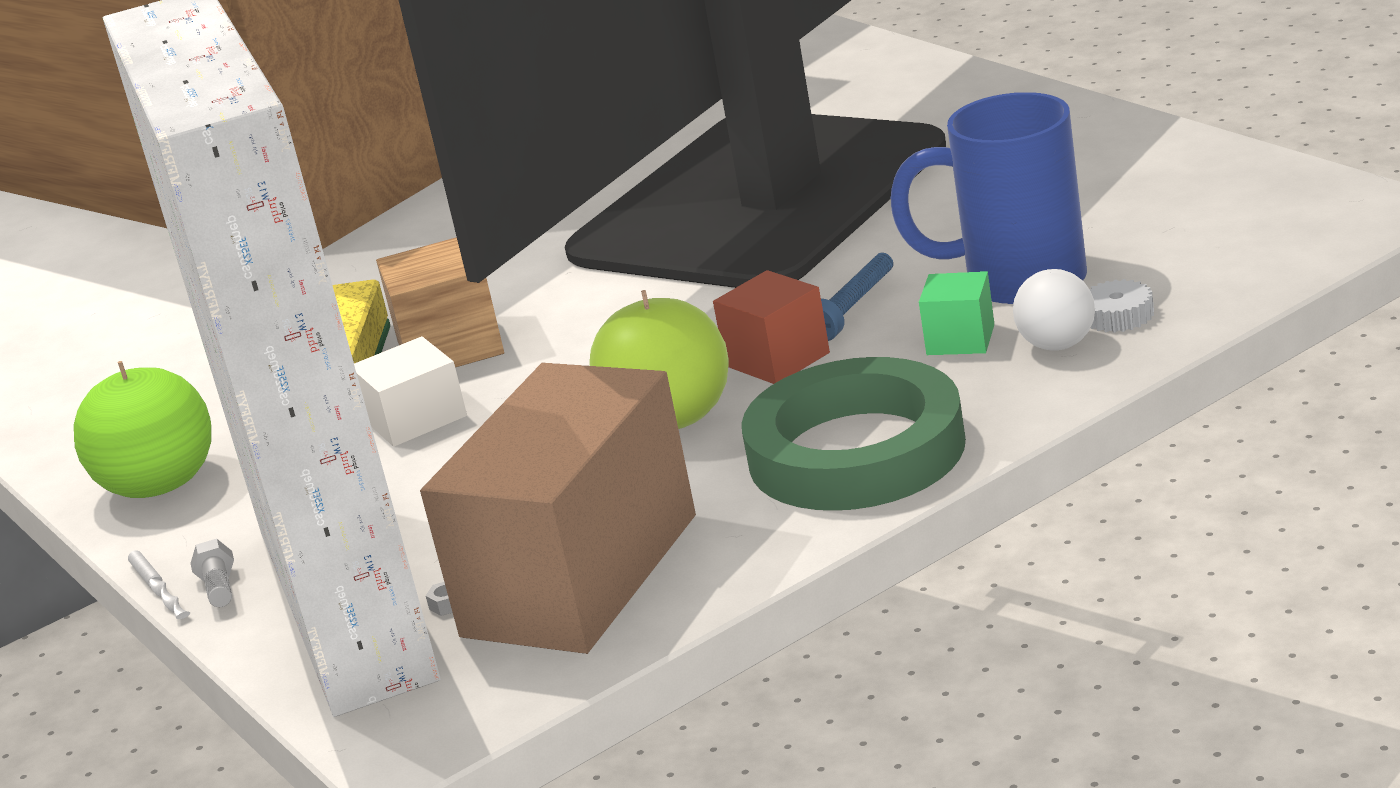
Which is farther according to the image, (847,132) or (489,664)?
(847,132)

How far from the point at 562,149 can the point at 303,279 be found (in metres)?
0.349

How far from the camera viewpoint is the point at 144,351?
148.5cm

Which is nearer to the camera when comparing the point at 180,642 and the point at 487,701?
the point at 487,701

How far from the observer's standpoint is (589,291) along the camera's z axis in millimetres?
1449

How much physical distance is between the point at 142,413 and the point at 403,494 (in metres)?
0.145

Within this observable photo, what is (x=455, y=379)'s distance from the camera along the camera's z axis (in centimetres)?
132.6

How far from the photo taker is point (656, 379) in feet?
3.796

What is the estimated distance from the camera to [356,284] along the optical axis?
1438mm

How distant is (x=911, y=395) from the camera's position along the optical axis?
1.239 meters

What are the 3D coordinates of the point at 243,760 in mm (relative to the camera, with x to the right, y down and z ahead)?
(-464, 372, 2467)

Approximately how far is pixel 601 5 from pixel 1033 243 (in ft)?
0.897

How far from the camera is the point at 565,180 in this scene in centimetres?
134.4

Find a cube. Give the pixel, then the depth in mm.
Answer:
[440, 302], 1372 mm

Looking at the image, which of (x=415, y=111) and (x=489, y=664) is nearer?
(x=489, y=664)

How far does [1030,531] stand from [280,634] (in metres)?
1.515

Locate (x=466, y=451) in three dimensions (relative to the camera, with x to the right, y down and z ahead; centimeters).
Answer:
(-10.8, 2.7, 112.7)

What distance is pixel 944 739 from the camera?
2297 mm

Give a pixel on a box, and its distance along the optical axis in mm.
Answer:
[275,344], 1020 mm
